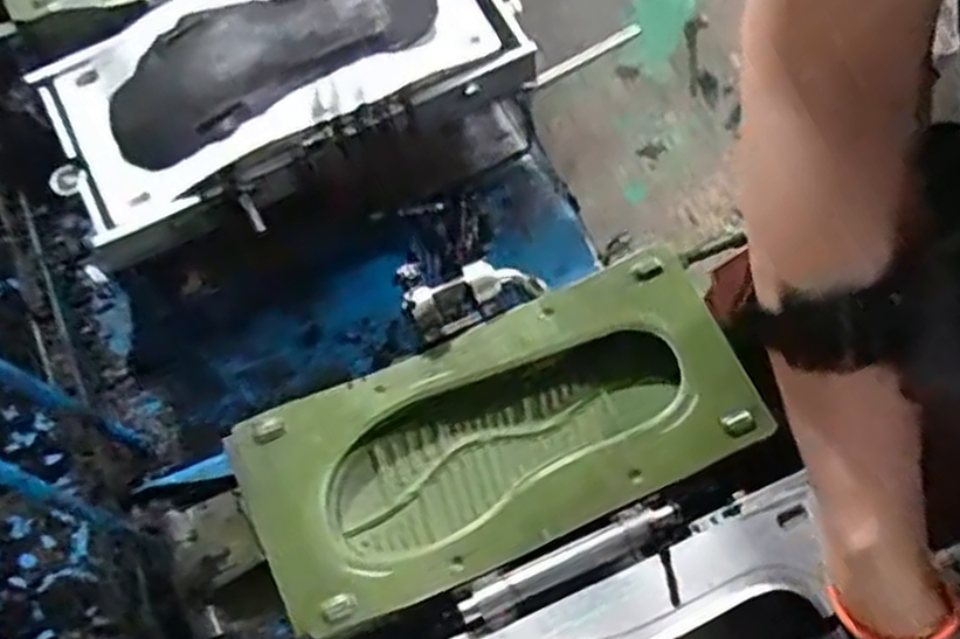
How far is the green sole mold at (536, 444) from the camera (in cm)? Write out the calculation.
Edge pixels: (259, 544), (730, 344)
True span: about 36.9 cm
Apparent span = sqrt((730 - 259)^2 + (544 - 344)^2) = 512 px
Focal length: about 860 px
Distance from the camera = focal length * true span / apparent span = 860 * 36.9 / 512 = 62.0 cm
